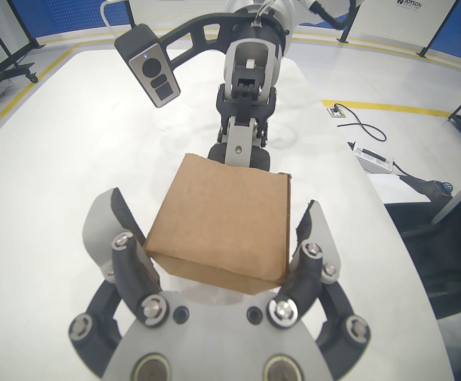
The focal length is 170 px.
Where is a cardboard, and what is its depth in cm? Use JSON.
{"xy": [220, 229], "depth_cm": 10.0}
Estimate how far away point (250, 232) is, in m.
0.101
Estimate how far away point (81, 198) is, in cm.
19.7
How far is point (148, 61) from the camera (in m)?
0.145
